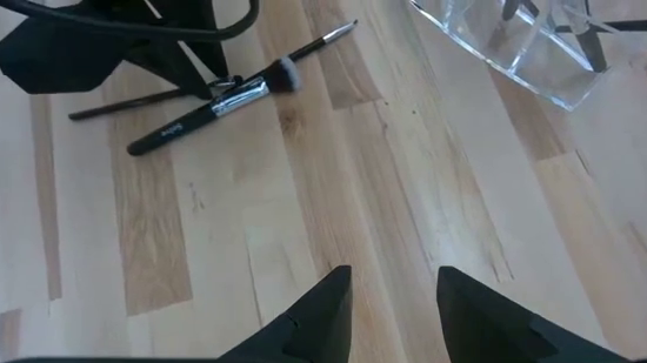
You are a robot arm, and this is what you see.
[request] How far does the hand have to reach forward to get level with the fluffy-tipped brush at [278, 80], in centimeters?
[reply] 23.1 cm.
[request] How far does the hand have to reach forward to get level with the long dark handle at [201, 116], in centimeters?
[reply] 20.6 cm.
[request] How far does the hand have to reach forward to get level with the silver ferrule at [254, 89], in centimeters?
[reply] 22.3 cm.
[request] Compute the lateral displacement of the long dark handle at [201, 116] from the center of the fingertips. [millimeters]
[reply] Left by 133 mm.
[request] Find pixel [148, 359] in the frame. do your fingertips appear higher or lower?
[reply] Higher.
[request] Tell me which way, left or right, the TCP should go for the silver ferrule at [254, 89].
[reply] Left.
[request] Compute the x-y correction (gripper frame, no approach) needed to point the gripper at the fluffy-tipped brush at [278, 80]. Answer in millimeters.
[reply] Left by 76 mm, up by 48 mm.
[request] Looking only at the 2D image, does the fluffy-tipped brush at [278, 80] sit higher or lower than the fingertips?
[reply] Higher.
